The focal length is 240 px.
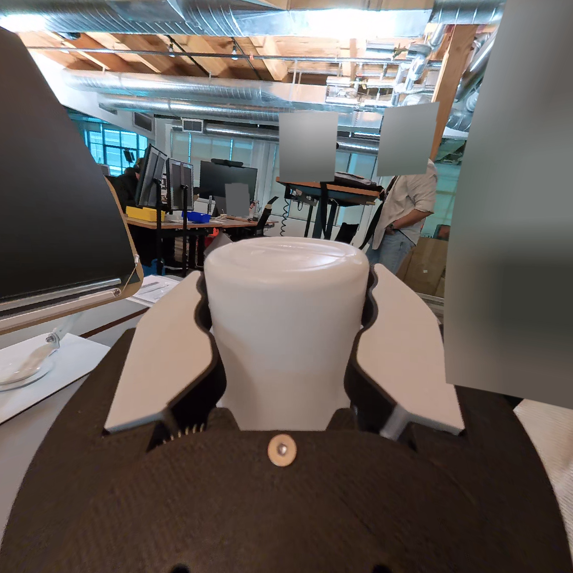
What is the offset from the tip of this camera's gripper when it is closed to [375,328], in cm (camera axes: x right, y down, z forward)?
(3.3, 2.5, -5.9)

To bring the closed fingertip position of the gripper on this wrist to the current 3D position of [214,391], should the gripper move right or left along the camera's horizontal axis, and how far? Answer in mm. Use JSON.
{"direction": "left", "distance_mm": 20}

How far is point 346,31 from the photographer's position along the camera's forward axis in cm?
213.1

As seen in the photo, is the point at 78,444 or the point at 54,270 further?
the point at 54,270

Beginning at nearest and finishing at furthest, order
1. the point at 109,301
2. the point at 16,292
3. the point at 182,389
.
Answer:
the point at 182,389
the point at 16,292
the point at 109,301

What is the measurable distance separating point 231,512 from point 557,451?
0.357 meters

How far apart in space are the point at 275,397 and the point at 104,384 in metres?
0.061

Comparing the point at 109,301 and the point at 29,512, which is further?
the point at 109,301

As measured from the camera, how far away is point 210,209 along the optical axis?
4754 millimetres

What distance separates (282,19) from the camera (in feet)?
6.980

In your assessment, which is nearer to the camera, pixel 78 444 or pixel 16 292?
pixel 78 444

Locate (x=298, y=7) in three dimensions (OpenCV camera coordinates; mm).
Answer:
(103, -2321, 2003)

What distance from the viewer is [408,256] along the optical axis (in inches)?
166.13

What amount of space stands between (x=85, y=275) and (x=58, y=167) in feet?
0.553

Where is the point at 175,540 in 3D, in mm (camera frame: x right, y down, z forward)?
(-18, 41, 39)

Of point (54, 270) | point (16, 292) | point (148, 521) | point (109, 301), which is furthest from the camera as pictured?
point (109, 301)

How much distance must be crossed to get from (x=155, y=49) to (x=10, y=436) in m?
6.321

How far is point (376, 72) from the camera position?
396.3 cm

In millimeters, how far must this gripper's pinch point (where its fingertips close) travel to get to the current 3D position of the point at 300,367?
64

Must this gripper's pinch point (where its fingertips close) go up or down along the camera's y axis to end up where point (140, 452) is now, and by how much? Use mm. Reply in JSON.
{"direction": "down", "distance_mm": 46}

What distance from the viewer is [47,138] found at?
36.4 centimetres

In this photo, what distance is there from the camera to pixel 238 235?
4215 millimetres

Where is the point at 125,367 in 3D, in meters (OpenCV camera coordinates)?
(-0.048, 0.024, 0.072)

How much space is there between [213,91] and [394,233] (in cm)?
468.3

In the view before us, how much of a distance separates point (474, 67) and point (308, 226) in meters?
2.186

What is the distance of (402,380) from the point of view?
0.068 m

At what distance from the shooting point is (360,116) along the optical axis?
15.276ft
